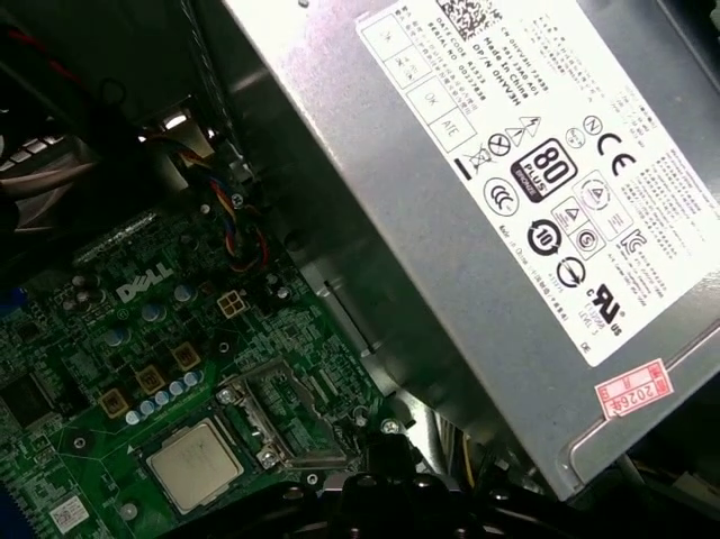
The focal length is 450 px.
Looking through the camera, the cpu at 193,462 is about 19.9 centimetres away.
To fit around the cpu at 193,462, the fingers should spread 3.3 centimetres.
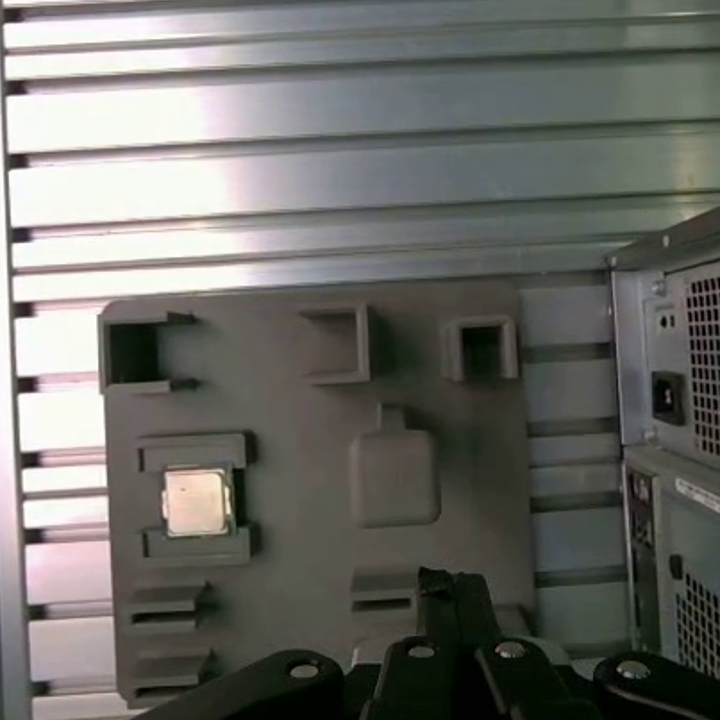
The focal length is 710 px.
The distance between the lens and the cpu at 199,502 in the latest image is 35.2 centimetres.
